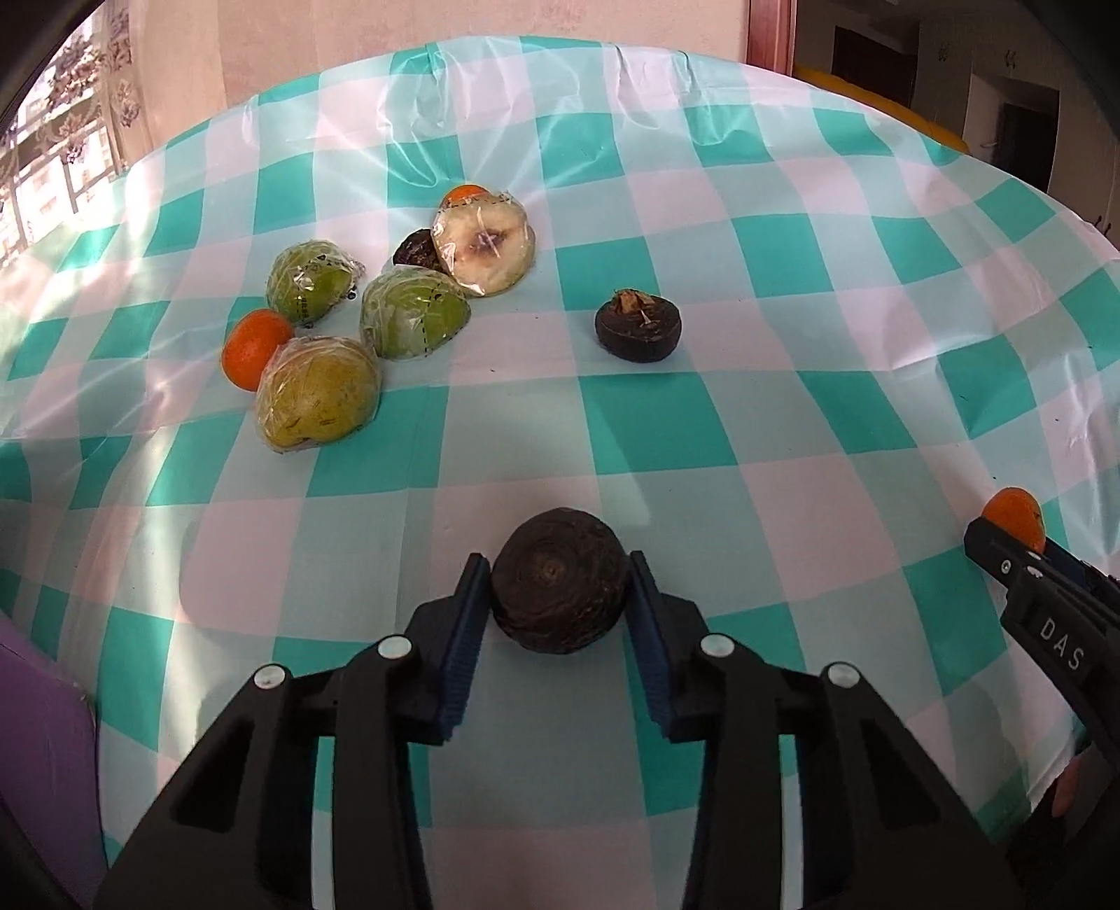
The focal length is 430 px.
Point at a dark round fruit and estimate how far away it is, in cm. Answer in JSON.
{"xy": [558, 590], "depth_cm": 10.5}
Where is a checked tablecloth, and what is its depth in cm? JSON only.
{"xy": [658, 435], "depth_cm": 16.7}
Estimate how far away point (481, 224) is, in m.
0.22
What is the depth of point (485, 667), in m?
0.11
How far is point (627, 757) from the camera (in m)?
0.10
